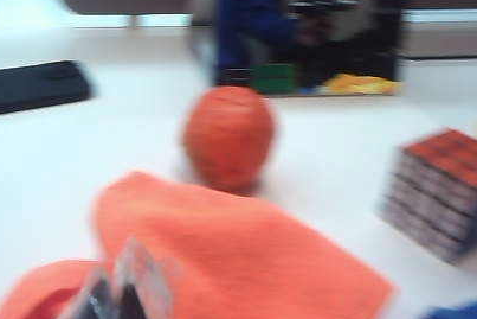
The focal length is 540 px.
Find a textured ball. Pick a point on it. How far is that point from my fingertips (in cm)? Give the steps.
Where the fingertips would meet: pixel (112, 303), depth ≈ 9.5 cm
Textured ball: pixel (227, 139), depth ≈ 36.6 cm
Ahead = object depth - fingertip depth = 36.6 - 9.5 = 27.1 cm
Right of the fingertips ≈ 5.2 cm
Down from the fingertips ≈ -0.3 cm
Straight-line distance = sqrt(ahead^2 + right^2 + down^2) = sqrt(27.1^2 + 5.2^2 + (-0.3)^2) = 27.6 cm
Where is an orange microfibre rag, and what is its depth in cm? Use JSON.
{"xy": [269, 297], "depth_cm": 26.7}
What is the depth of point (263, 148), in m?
0.374
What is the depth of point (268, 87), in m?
0.544
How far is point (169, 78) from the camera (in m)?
0.577
